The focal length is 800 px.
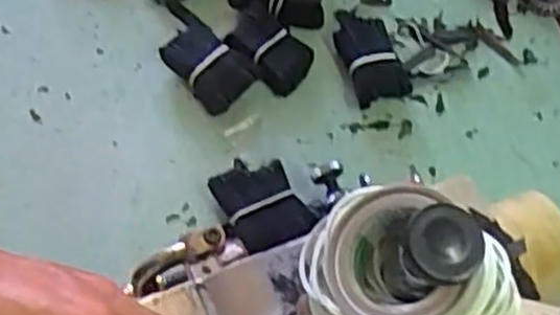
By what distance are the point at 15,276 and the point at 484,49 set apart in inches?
17.82

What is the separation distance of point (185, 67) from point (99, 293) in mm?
301

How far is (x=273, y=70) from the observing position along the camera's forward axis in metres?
0.609

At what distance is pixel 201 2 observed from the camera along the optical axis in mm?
655

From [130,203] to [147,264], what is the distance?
5.45 inches

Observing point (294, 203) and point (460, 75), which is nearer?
point (294, 203)

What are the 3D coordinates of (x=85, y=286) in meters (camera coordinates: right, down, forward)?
(-0.084, 0.055, 0.343)

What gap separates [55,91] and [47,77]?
1.3cm

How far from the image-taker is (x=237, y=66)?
2.006 feet

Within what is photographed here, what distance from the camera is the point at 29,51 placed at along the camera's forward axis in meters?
0.626

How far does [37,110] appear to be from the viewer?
61.2 cm

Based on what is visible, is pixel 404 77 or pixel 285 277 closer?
pixel 285 277

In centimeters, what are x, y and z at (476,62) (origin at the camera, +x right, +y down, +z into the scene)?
(16.2, -7.8, 65.8)

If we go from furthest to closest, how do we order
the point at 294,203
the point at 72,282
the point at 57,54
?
the point at 57,54 > the point at 294,203 > the point at 72,282

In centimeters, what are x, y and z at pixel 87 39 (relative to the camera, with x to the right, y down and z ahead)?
(-15.4, -9.4, 63.6)

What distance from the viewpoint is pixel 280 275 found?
0.436 m

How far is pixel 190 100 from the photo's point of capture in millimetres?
623

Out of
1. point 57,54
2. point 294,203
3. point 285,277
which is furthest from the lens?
point 57,54

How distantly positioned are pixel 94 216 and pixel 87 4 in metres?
0.182

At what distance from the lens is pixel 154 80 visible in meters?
0.629

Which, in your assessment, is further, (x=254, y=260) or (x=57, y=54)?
(x=57, y=54)

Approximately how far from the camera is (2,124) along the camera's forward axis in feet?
1.992

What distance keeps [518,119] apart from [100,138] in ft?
1.094
